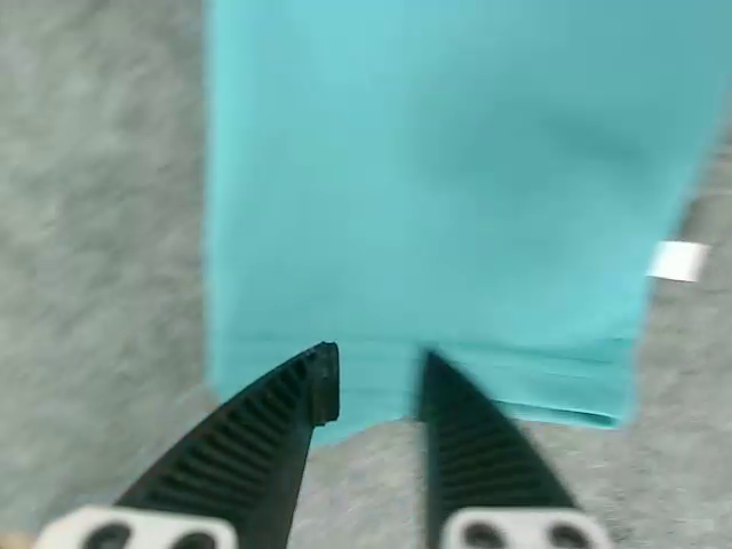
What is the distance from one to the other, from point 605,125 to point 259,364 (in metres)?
0.152

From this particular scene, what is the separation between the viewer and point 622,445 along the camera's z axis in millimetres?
226

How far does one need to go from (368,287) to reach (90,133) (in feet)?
0.355

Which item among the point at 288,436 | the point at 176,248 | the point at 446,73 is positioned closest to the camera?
the point at 288,436

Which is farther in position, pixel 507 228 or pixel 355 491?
pixel 355 491

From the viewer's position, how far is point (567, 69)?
0.164m

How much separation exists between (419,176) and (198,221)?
0.264ft

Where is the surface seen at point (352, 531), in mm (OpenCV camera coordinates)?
(-11, 121, 244)

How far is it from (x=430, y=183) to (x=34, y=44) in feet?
0.443

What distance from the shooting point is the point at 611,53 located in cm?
16.2

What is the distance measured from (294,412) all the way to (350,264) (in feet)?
0.289

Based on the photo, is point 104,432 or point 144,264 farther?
point 104,432

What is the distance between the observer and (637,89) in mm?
166

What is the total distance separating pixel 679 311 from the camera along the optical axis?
20.2 cm

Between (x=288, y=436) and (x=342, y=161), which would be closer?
(x=288, y=436)

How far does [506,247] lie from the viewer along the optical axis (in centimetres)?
18.5

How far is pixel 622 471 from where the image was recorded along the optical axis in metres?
0.231

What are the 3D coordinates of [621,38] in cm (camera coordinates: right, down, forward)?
(7.6, -7.4, 16.1)

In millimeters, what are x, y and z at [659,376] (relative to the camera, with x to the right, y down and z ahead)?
(116, 42, 213)

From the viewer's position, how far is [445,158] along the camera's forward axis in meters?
0.174

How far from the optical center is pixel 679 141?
17.3 centimetres

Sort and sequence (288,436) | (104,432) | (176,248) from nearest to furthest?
(288,436)
(176,248)
(104,432)

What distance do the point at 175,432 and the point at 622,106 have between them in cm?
21.2
